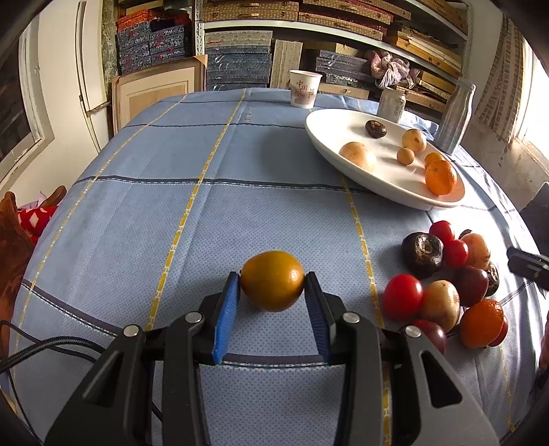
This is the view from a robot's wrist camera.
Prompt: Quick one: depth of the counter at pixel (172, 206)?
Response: approximately 18.6 cm

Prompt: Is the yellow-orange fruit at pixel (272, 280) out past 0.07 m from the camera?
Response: yes

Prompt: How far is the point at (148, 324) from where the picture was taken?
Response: approximately 11.3 cm

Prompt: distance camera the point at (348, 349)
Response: approximately 6.5 cm

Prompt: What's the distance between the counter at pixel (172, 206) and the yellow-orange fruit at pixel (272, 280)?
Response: approximately 13.2 cm

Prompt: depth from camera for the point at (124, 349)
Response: approximately 5.2 cm

